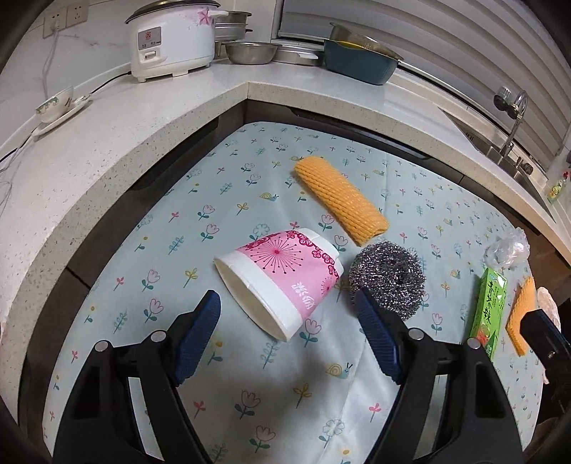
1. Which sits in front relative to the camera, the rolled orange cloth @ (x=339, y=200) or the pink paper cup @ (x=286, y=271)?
Closer: the pink paper cup
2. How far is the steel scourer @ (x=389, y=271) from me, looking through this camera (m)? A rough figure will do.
It's 0.16 metres away.
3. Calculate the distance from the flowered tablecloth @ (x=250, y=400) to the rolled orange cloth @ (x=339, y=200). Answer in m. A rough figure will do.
They're about 0.21 metres apart.
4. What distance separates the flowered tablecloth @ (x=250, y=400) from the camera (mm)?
Maybe 123 millimetres.
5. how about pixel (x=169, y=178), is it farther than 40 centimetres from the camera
nope
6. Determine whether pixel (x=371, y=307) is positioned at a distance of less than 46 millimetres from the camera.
nope
